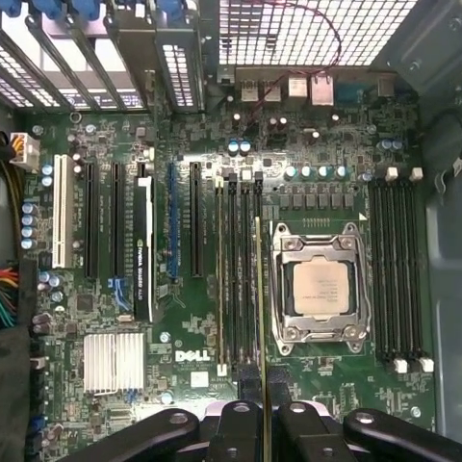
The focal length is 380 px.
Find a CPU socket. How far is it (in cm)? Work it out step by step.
Location: (318, 269)
Edge pixels: (317, 235), (322, 341)
Apparent span = sqrt((322 - 317)^2 + (341 - 235)^2) = 106 px
Real span ≈ 8.2 cm
Distance from the camera = focal length * real span / apparent span = 380 * 8.2 / 106 = 29.4 cm
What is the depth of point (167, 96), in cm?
27.6
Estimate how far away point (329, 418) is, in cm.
11.6
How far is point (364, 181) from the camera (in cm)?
31.1
